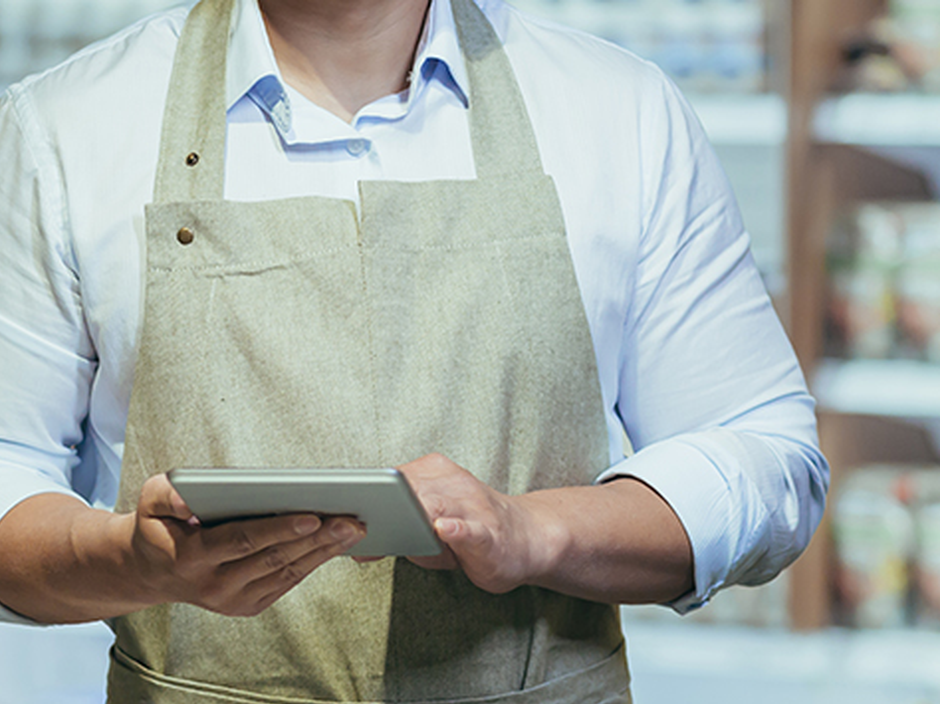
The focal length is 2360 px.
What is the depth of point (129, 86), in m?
1.766
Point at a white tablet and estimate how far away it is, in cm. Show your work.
Location: (316, 498)
Edge pixels: (169, 478), (427, 520)
Apparent size = √((427 - 169)² + (520 - 478)²) = 261 px
Physical size ≈ 15.6 cm
Depth = focal length · physical size / apparent size = 2360 · 15.6 / 261 = 141.1 cm
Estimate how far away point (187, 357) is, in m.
1.704
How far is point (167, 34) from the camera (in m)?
1.801
